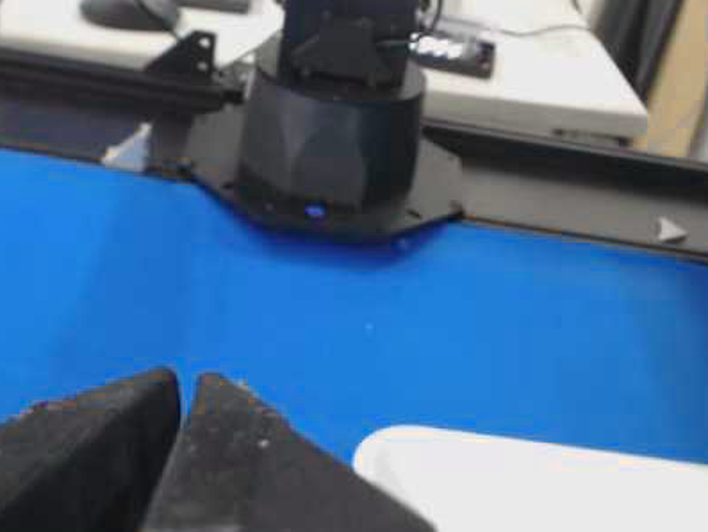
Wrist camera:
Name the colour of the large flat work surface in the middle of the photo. Bright blue
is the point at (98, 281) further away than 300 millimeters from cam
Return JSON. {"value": true}
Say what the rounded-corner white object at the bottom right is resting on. The white object is on the blue surface.
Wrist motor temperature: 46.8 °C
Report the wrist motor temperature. 46.8 °C
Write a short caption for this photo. A robot's wrist camera looks across a work surface towards a dark cylindrical base mounted at its far edge.
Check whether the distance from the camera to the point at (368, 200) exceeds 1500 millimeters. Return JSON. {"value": false}
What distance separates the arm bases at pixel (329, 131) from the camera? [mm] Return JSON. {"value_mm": 761}
